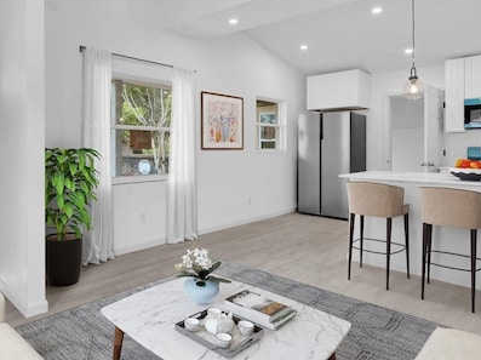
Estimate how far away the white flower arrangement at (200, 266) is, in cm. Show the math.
Endpoints: (178, 261), (231, 282)
Real size ≈ 30.3 cm
Size in pixels = √((231 - 178)² + (282 - 261)²) = 57 px
Focal length ≈ 380 px
Depth = focal length · real size / size in pixels = 380 · 30.3 / 57 = 202.0 cm
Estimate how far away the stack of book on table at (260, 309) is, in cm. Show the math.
Endpoints: (228, 297), (289, 320)
Real size ≈ 32.5 cm
Size in pixels = √((289 - 228)² + (320 - 297)²) = 65 px
Depth = focal length · real size / size in pixels = 380 · 32.5 / 65 = 190.0 cm
